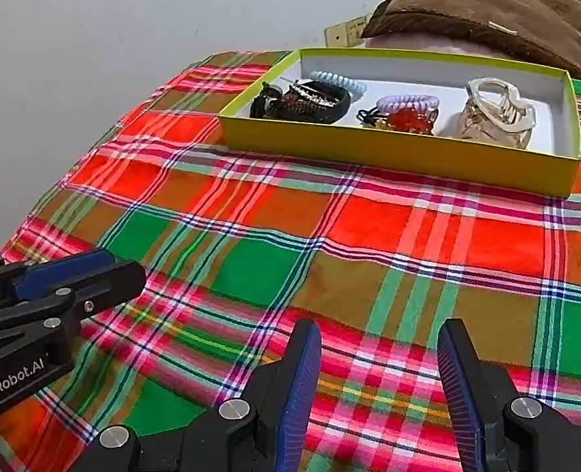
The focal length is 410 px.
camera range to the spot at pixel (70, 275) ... 18.5 centimeters
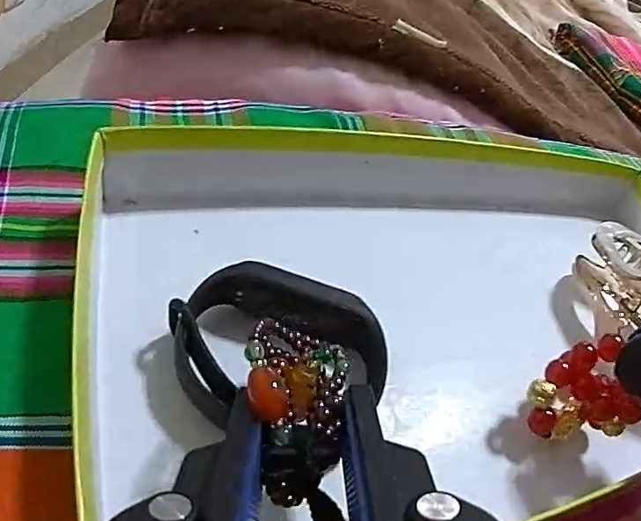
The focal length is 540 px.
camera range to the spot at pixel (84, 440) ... 10.8 centimeters
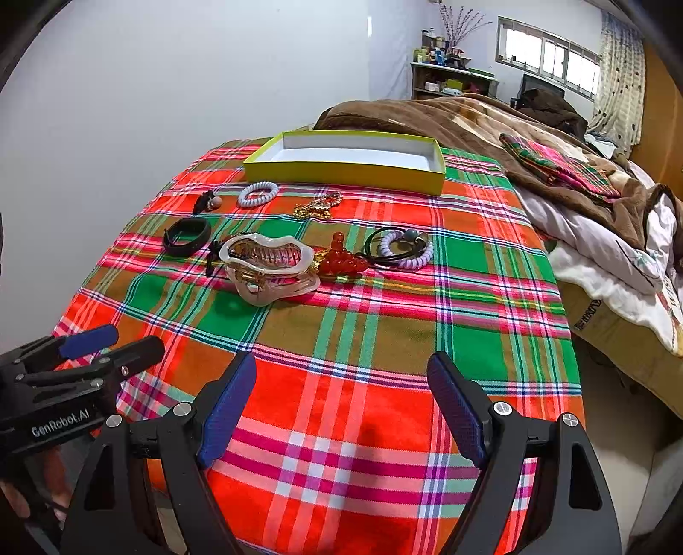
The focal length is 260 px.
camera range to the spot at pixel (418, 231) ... 24.1 centimeters
